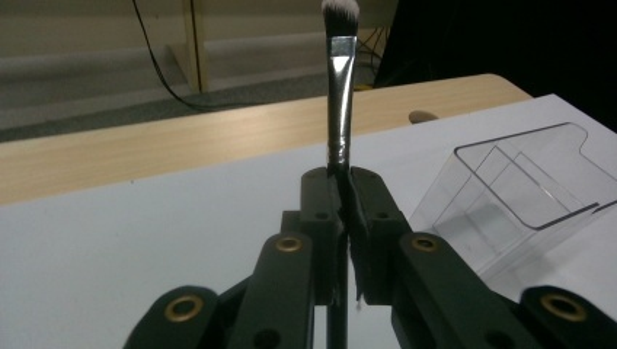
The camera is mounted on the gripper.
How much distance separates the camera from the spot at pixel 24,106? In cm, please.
Somewhere near 120.1 cm.
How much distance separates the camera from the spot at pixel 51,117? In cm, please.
Somewhere near 119.7 cm.
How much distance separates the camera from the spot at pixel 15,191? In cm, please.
Somewhere near 25.4 cm.
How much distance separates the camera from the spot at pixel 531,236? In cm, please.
Somewhere near 15.8 cm.
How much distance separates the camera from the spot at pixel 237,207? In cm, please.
Somewhere near 25.3 cm.
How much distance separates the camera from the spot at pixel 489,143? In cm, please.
Somewhere near 19.6 cm.
